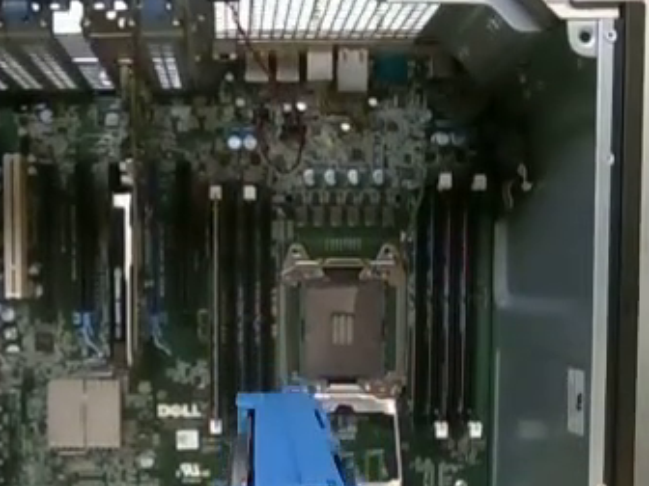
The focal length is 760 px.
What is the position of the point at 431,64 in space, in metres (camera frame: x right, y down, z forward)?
(0.059, -0.100, 0.451)

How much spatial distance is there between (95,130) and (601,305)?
11.66 inches

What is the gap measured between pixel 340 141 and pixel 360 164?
18 mm

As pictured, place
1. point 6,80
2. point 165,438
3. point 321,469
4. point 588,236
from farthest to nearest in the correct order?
1. point 165,438
2. point 6,80
3. point 588,236
4. point 321,469

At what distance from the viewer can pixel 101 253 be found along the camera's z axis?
1.468 feet

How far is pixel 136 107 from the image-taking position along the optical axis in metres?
0.41

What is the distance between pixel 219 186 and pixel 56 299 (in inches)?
4.74

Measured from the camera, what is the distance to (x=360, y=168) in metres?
0.47

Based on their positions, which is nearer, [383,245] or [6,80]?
[6,80]

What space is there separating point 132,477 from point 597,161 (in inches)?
12.25

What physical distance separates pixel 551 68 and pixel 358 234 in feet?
0.48

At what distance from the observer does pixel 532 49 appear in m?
0.37

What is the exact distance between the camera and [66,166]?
17.65 inches

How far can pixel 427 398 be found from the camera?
46.9cm

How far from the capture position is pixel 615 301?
0.34 meters

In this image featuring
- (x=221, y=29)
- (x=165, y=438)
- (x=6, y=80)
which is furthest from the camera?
(x=165, y=438)

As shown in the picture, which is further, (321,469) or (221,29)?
(221,29)

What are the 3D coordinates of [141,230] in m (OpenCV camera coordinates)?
(-0.100, -0.007, 0.410)

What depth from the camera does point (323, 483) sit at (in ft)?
0.47

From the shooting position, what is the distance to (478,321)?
47.6 cm

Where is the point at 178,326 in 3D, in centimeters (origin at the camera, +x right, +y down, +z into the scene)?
(-8.9, 5.1, 45.2)
